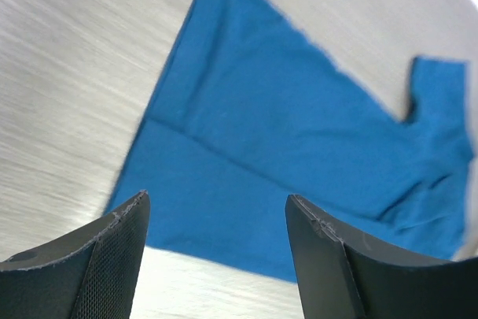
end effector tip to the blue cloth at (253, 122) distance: 23 centimeters.
